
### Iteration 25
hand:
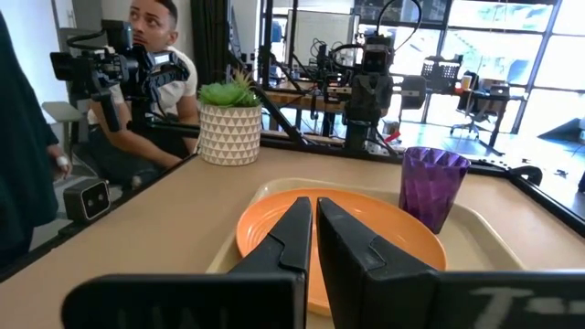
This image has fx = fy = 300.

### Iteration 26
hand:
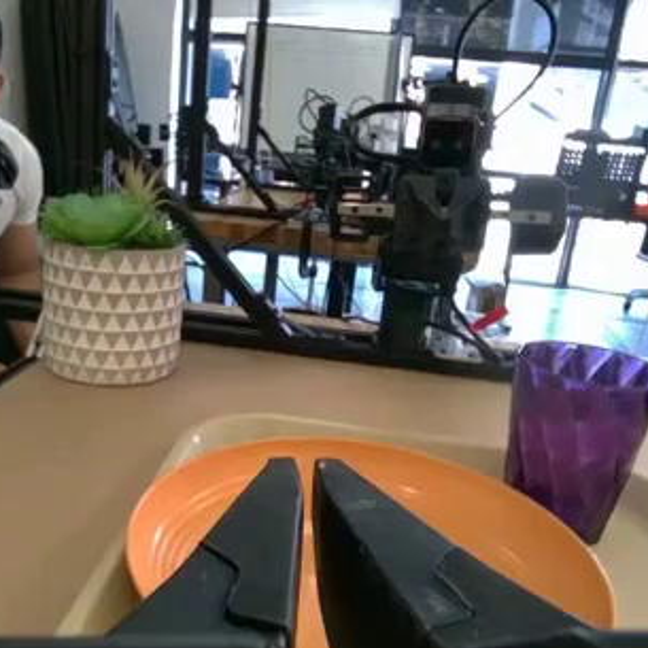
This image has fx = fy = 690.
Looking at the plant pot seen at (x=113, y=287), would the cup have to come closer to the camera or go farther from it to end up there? farther
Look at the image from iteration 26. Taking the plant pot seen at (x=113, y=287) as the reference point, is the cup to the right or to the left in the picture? right
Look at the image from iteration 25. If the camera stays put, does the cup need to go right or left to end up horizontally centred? left
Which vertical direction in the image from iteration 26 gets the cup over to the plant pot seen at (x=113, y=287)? up
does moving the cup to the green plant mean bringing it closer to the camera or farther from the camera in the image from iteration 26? farther
